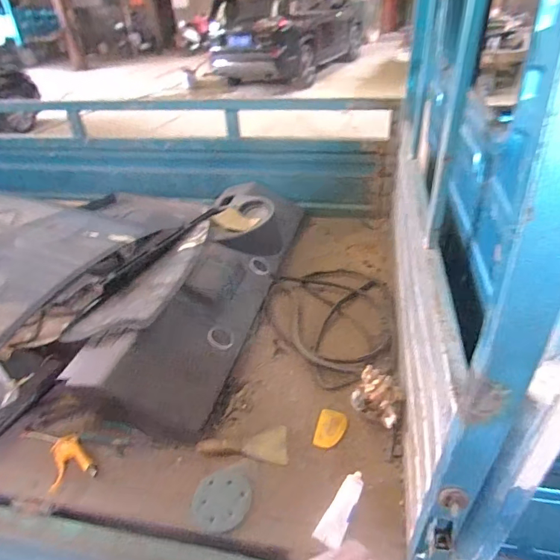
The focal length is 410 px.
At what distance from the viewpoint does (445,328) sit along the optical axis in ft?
2.04

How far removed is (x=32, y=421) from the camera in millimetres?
1021

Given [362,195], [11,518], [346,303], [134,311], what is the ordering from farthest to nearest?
[362,195], [346,303], [134,311], [11,518]

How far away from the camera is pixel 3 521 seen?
2.887 feet

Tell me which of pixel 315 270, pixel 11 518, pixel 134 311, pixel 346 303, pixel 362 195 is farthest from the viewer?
pixel 362 195

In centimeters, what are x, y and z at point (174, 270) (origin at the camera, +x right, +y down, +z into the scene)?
(-32.2, -3.0, 123.5)

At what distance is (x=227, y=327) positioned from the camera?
3.871ft

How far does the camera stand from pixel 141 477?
0.90 meters

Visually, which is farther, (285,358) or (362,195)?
(362,195)

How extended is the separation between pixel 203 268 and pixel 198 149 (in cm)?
85.0

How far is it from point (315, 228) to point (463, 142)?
3.527 ft

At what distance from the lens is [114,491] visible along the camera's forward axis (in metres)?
0.89

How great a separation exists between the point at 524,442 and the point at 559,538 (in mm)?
505

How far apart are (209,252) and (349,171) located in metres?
0.89

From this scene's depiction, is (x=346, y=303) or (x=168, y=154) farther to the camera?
(x=168, y=154)

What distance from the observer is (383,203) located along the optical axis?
5.838 ft

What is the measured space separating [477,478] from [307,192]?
5.268 ft

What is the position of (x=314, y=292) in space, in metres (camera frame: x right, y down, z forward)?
(0.117, 0.042, 1.368)

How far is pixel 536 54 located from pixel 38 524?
48.02 inches

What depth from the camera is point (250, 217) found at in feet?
5.00

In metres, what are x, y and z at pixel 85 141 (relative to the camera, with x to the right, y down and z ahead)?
(-0.992, -0.706, 2.074)

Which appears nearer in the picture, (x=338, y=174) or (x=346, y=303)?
(x=346, y=303)

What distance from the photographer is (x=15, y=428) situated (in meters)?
1.00
